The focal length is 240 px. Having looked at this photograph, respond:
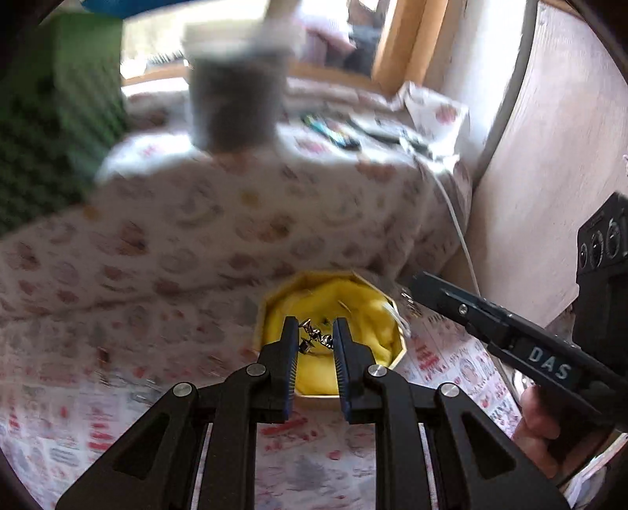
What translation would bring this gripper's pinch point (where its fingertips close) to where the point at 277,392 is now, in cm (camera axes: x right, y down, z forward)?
(-1.2, 0.9, -5.9)

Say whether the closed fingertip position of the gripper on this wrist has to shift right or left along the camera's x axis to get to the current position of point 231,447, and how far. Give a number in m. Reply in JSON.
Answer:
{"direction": "left", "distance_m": 0.020}

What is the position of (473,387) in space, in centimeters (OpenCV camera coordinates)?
(19.8, 15.5, 21.9)

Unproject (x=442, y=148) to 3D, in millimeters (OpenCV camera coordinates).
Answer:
(166, -145, 251)

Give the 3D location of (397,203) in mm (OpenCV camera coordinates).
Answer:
(93, -65, 249)

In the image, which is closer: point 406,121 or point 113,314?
point 113,314

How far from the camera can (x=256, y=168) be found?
161mm

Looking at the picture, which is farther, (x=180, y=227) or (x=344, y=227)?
(x=344, y=227)

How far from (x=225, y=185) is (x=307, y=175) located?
6.2 cm

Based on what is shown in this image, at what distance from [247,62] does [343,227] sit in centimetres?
17.5

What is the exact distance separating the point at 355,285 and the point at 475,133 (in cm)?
27.0

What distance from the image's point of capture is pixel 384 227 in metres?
0.272

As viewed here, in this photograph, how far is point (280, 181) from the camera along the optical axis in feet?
0.569

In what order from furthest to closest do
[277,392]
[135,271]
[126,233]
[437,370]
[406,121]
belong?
[406,121], [437,370], [135,271], [126,233], [277,392]

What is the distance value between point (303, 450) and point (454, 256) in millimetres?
315

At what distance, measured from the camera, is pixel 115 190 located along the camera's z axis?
0.403 feet

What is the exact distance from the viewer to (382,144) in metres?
0.217

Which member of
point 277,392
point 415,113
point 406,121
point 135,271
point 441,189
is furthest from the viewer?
point 406,121

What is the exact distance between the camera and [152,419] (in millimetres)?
50

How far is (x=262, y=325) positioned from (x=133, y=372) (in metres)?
0.138

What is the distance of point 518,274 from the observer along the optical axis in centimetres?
22.2

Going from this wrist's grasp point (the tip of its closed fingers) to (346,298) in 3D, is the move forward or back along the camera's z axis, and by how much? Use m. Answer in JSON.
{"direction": "forward", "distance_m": 0.095}

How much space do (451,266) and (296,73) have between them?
347 mm

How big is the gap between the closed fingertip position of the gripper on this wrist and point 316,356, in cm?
7.9

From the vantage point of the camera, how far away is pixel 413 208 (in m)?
0.250

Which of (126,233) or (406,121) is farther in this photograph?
(406,121)

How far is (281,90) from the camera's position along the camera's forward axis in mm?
149
